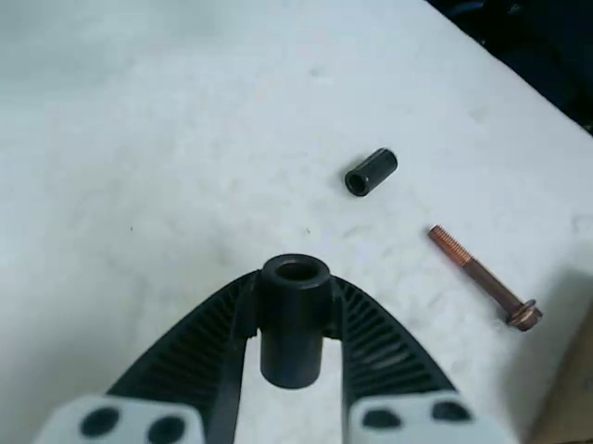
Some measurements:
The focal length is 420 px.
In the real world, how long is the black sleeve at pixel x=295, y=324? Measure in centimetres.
approx. 4.2 cm
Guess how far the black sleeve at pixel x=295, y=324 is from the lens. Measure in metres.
approx. 0.121 m
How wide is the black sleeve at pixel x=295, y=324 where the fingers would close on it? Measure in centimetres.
approx. 2.2 cm
